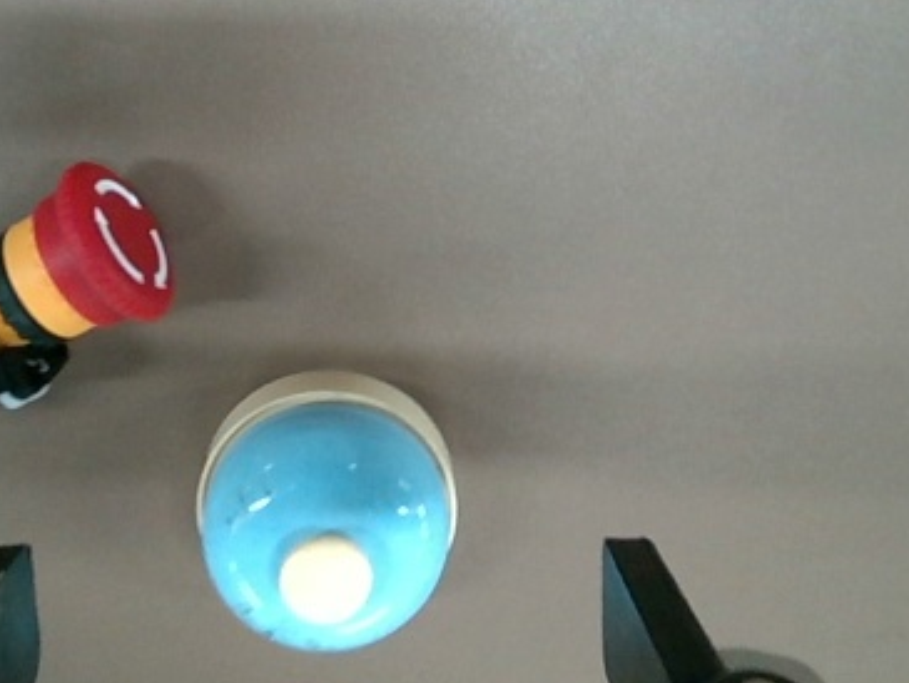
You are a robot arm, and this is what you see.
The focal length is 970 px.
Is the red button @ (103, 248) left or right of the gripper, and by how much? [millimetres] Estimate: 47 millimetres to the left.
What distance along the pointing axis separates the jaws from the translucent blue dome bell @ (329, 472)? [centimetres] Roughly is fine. The translucent blue dome bell @ (329, 472): 5 centimetres.
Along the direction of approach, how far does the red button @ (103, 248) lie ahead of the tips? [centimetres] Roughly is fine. 4 centimetres ahead.
